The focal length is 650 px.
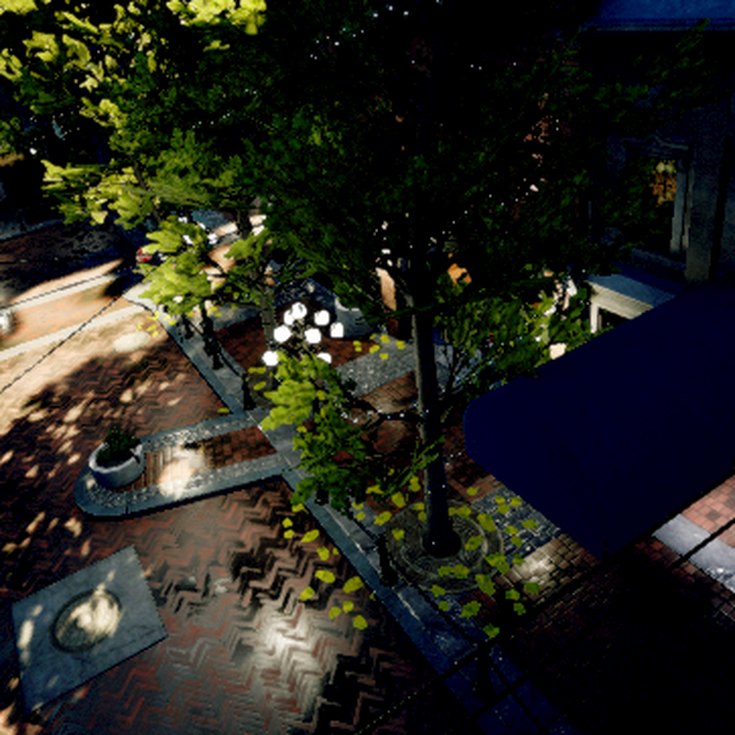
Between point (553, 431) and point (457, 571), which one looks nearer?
point (553, 431)

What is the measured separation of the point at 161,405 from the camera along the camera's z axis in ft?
49.5

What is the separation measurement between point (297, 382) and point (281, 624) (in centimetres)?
410

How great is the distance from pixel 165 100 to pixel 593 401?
7.50 metres

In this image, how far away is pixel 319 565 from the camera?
11094 millimetres

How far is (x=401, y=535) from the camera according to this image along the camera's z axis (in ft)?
37.0

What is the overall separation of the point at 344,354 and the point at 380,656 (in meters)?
7.52

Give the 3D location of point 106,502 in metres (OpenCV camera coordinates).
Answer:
(-4.98, 2.50, 12.41)

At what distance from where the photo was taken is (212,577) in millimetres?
11041

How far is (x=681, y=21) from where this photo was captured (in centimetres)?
712

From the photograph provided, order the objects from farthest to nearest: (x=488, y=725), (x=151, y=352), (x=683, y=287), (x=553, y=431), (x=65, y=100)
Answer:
(x=151, y=352)
(x=65, y=100)
(x=683, y=287)
(x=488, y=725)
(x=553, y=431)

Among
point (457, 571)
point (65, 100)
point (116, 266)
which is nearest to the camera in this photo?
point (457, 571)

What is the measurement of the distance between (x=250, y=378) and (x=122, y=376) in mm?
3575

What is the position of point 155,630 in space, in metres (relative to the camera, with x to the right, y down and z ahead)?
(-3.26, 3.88, 10.30)

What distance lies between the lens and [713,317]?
7.97 metres

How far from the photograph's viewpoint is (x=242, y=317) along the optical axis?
58.9 ft

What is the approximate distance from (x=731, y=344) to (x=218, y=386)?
35.0 feet

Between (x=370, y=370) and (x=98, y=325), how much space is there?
885 cm

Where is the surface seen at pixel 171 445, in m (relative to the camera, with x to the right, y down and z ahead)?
(-4.13, 1.57, 13.62)

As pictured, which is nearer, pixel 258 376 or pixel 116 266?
pixel 258 376

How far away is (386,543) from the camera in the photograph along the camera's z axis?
11170mm

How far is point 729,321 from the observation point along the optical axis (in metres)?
7.91
